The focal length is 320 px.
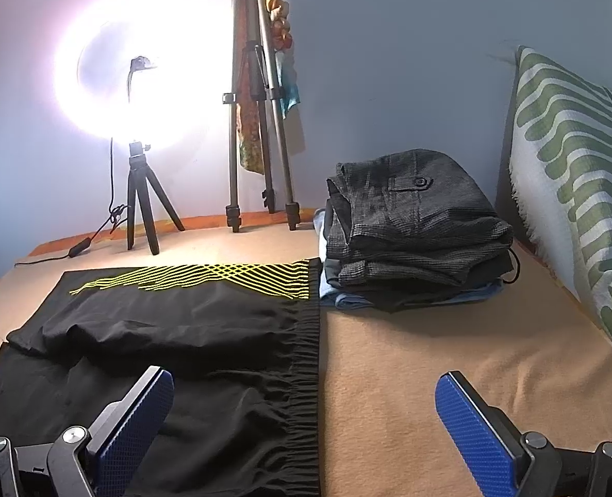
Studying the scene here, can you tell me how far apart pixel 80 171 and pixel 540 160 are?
100.9cm

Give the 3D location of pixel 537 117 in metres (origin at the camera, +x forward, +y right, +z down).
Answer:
(0.483, 0.472, -0.283)

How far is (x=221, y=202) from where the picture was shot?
67.1cm

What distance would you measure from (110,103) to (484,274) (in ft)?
2.441

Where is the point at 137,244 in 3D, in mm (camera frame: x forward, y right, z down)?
(578, -340, -15)

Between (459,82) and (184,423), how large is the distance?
755mm

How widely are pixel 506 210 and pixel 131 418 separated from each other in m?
0.773

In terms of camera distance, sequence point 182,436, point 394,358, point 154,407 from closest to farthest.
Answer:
point 154,407 → point 182,436 → point 394,358

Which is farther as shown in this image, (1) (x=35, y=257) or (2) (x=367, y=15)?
(1) (x=35, y=257)

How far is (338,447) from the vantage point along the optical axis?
226 mm

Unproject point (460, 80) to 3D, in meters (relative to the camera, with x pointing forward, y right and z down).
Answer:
(0.559, 0.330, -0.370)

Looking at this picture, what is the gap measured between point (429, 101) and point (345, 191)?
32.3cm

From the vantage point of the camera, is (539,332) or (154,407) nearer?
(154,407)

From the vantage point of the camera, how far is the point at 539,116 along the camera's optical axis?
47.9 cm

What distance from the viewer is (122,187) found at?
2.091ft

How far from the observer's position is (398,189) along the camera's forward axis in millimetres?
449

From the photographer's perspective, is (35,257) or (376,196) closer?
(376,196)

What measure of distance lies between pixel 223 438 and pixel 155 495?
0.080m

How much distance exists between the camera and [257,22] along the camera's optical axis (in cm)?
43.6

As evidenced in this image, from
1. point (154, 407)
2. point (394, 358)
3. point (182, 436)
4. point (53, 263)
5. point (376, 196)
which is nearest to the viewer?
point (154, 407)

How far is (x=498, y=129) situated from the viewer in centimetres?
60.8

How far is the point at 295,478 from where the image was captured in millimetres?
194

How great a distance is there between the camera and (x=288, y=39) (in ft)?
1.499
